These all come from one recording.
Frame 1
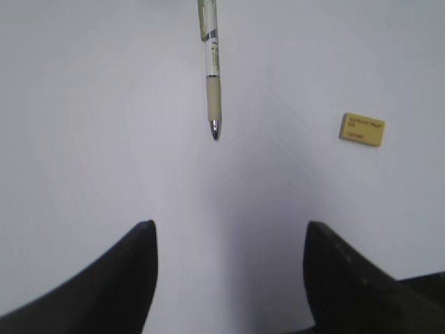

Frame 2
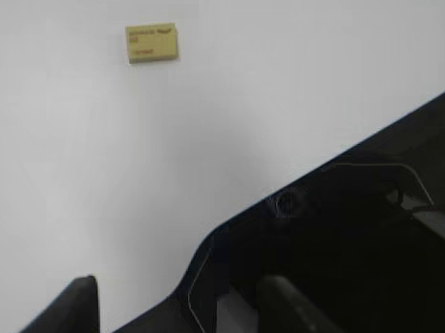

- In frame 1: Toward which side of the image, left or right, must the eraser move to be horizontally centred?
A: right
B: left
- B
